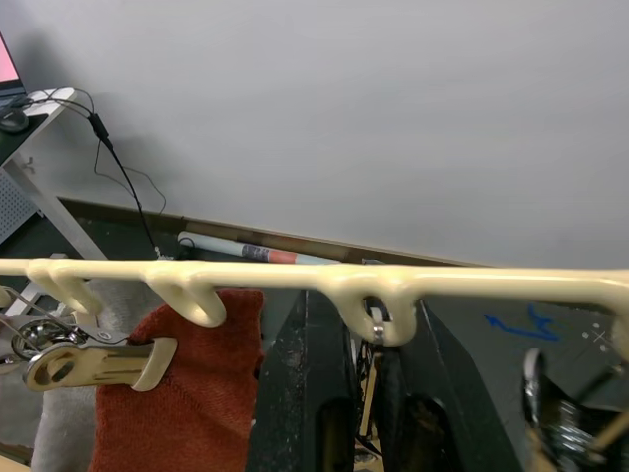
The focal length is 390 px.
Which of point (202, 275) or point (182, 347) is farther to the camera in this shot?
point (182, 347)

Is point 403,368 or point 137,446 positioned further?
point 137,446

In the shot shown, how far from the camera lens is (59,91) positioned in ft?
3.022

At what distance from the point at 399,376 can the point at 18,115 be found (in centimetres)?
108.4

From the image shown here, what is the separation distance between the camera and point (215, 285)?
0.074 meters

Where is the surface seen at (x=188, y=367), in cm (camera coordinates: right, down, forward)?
(-4.0, 4.1, 12.3)

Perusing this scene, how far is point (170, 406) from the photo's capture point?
122mm

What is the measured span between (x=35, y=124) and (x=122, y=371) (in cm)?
99.0

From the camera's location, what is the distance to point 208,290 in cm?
7.5

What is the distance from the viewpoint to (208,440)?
12.6 centimetres

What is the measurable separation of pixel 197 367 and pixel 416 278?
3.46 inches

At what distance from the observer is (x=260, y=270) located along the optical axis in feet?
0.232

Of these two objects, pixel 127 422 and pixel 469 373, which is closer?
pixel 469 373

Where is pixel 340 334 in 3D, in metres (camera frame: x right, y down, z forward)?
(0.005, 0.018, 0.073)

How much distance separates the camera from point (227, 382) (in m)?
0.125

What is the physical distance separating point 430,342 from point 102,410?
0.328 feet

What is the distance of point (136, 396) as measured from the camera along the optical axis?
0.118 metres

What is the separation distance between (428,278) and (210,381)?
9.0cm

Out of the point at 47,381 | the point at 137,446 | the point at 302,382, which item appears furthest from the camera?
the point at 137,446

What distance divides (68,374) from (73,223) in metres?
1.038

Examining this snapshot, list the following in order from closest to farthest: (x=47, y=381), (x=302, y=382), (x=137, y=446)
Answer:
1. (x=302, y=382)
2. (x=47, y=381)
3. (x=137, y=446)

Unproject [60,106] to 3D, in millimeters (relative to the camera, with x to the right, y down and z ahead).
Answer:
(-591, -302, 896)

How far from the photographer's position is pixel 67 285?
8.7cm
